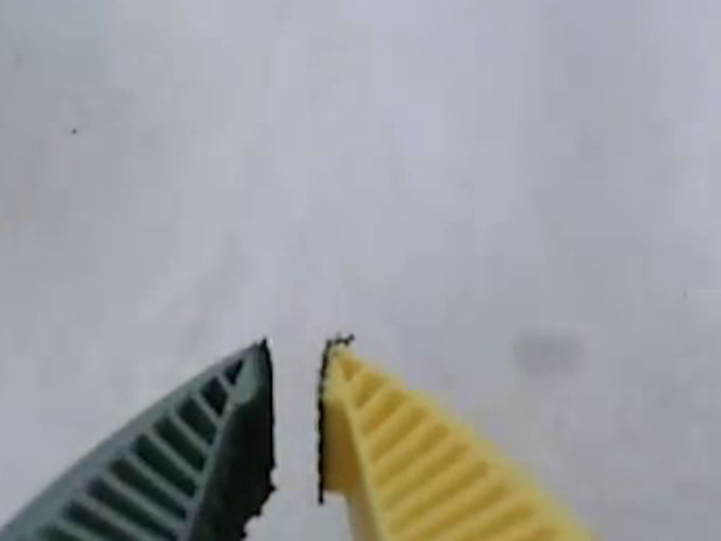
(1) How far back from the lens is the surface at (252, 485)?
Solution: 11.9 cm
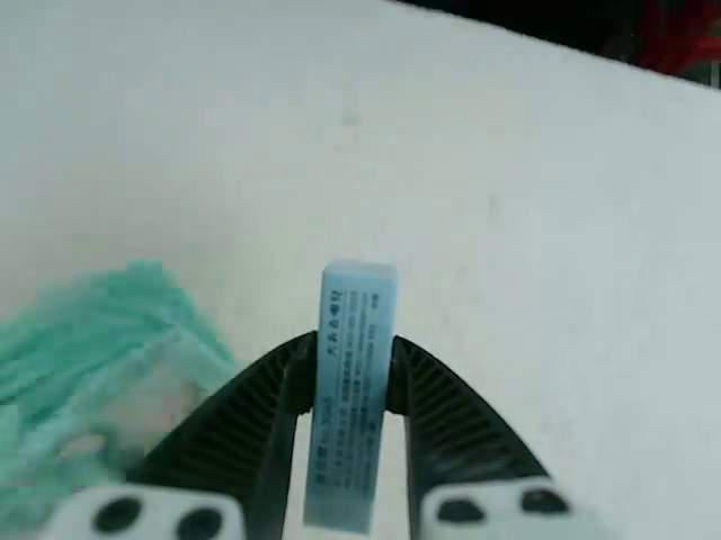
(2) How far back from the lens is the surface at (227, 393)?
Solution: 10.8 cm
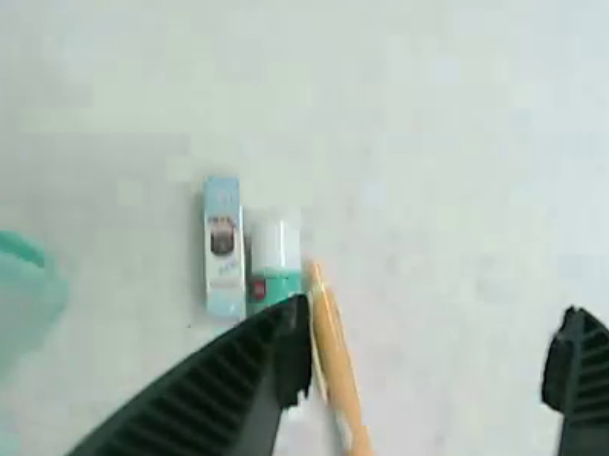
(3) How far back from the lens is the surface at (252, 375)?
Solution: 11.4 cm
